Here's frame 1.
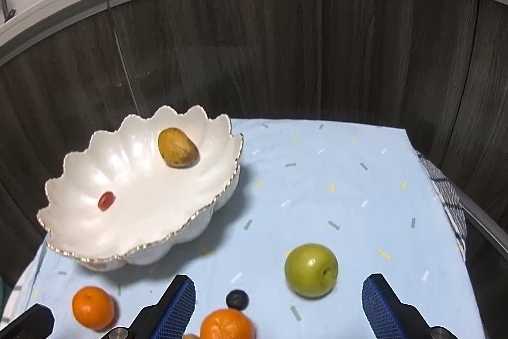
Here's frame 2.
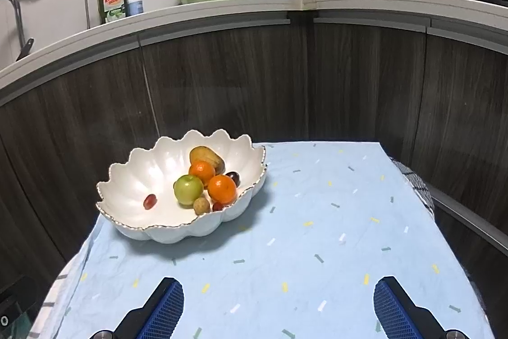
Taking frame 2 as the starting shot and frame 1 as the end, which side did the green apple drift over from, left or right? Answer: left
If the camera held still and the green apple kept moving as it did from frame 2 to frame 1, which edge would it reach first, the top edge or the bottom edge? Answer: the bottom edge
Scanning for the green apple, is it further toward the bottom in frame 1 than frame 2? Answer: yes
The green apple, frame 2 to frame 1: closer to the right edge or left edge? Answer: right edge
